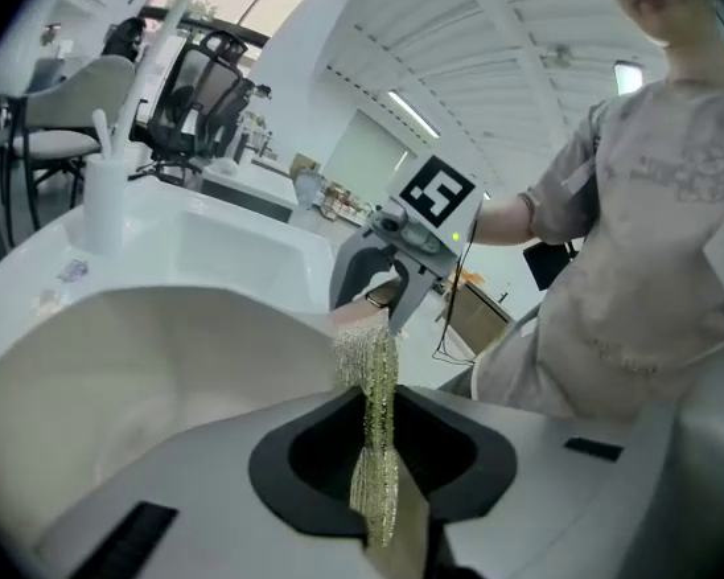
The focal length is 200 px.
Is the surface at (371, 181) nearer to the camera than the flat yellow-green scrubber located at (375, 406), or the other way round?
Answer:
The flat yellow-green scrubber located at (375, 406).
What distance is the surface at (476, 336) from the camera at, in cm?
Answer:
About 210 centimeters.
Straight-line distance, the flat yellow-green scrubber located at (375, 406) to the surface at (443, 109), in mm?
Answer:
About 4242 millimeters.
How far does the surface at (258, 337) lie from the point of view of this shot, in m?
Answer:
About 0.18 meters.
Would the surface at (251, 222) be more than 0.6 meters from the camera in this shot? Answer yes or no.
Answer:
No.
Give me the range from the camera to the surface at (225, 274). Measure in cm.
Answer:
About 41 centimeters.
